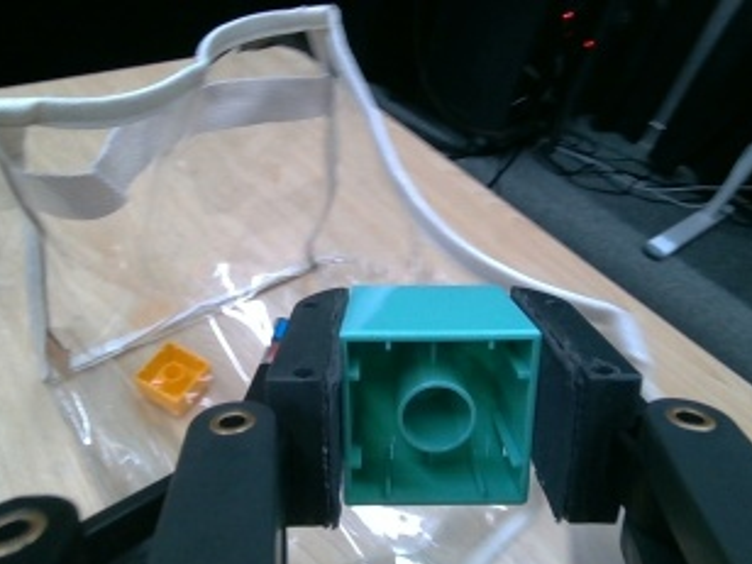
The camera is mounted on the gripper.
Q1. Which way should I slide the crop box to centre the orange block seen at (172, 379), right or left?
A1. left

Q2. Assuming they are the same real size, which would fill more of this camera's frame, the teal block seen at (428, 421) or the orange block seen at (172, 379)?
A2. the teal block

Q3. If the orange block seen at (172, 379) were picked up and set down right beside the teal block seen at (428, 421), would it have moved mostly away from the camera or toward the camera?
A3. toward the camera

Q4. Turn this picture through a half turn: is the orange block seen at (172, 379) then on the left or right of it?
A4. right

